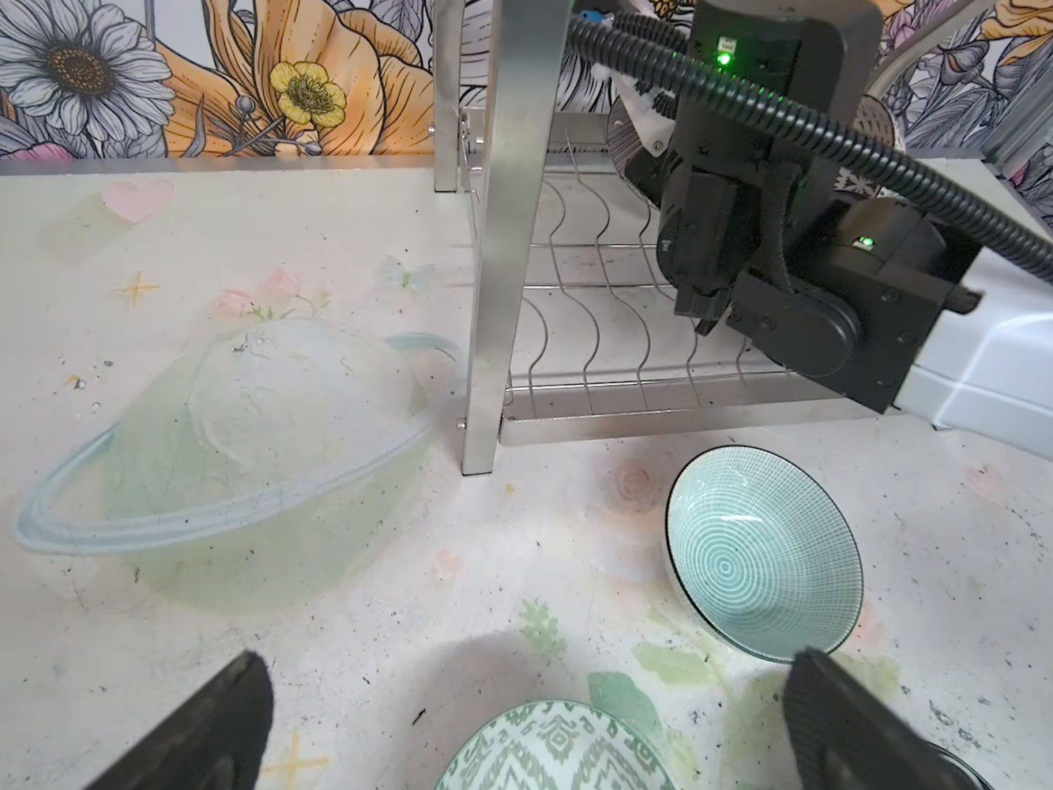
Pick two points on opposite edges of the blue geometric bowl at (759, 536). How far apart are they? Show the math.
Actual size ≈ 10.2 cm
Edge pixels: (694, 606), (832, 502)
Apparent size = √((832 - 694)² + (606 - 502)²) = 173 px
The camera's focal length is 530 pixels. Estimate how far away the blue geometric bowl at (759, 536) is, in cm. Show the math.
Depth = focal length · actual size / apparent size = 530 · 10.2 / 173 = 31.2 cm
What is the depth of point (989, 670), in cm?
33.8
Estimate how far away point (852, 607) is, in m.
0.288
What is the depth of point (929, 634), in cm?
34.5
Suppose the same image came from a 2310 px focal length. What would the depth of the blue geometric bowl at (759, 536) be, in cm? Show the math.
Depth = focal length · actual size / apparent size = 2310 · 10.2 / 173 = 136.2 cm
